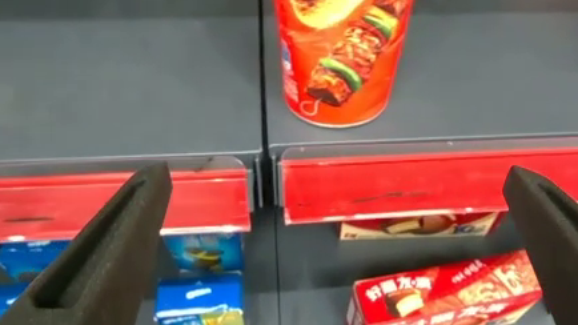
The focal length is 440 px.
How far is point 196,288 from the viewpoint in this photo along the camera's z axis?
436mm

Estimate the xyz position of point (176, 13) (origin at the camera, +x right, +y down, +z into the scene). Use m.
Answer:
(-0.080, -0.106, 0.324)

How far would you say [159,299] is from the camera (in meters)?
0.432

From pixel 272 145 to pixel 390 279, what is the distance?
275 mm

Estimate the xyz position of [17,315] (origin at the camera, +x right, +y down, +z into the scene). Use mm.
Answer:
(-46, 26, 74)

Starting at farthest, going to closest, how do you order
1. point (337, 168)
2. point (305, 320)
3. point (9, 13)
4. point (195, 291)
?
1. point (305, 320)
2. point (195, 291)
3. point (9, 13)
4. point (337, 168)

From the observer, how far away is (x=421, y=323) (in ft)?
1.437

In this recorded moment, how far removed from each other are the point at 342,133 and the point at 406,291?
0.267 m

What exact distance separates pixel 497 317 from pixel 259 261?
0.294 meters

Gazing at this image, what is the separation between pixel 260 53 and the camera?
0.952 ft

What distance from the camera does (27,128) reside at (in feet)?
0.848

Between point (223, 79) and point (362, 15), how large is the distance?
110 mm

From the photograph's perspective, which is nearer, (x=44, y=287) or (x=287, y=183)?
(x=44, y=287)

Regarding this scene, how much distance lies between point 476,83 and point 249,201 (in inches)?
6.14

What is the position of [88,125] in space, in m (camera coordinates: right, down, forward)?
(-0.115, -0.021, 0.258)

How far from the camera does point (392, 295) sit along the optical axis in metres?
0.442

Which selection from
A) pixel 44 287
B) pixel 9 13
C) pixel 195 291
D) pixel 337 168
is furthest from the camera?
pixel 195 291

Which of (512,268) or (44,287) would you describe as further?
(512,268)

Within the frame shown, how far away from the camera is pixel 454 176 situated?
0.238m

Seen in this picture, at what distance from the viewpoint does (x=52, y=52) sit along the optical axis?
30.1cm

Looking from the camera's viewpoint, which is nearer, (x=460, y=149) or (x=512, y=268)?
(x=460, y=149)

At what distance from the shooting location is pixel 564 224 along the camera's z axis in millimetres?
94

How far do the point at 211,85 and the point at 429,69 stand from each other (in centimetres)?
13.7
